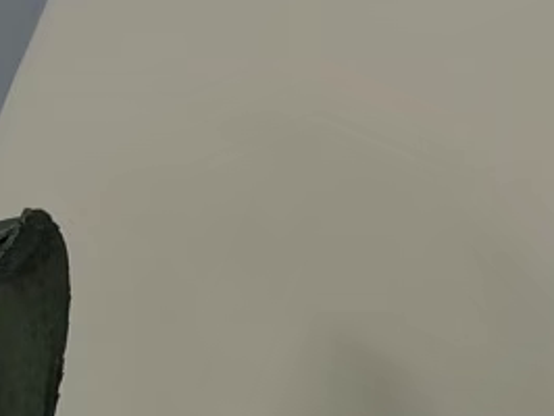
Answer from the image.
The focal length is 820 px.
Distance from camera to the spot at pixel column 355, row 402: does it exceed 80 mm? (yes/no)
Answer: yes
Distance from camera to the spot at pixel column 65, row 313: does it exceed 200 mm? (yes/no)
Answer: no
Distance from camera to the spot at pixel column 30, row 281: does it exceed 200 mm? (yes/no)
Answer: no
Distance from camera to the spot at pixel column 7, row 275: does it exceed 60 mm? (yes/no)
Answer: yes
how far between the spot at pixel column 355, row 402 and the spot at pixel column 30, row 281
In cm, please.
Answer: roughly 9.3 cm
